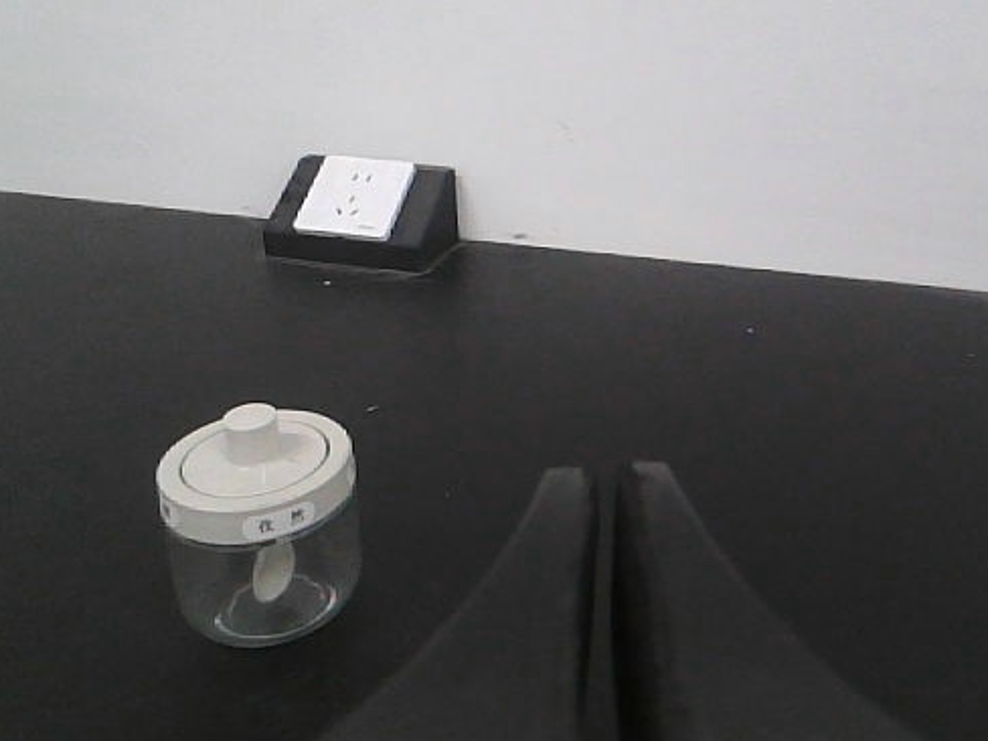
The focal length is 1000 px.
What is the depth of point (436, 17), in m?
0.848
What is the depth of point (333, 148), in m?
0.917
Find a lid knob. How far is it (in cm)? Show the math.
Position in the image: (252, 434)
Edges: (249, 403), (254, 464)
Size in pixels = √((254 - 249)² + (464 - 403)²) = 61 px
Actual size ≈ 2.7 cm
Depth = focal length · actual size / size in pixels = 1000 · 2.7 / 61 = 44.3 cm
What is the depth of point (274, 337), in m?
0.726
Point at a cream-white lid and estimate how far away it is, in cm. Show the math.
Position in the image: (252, 478)
Edges: (156, 473), (355, 473)
Size in pixels = 355 - 156 = 199 px
Actual size ≈ 8.1 cm
Depth = focal length · actual size / size in pixels = 1000 · 8.1 / 199 = 40.7 cm
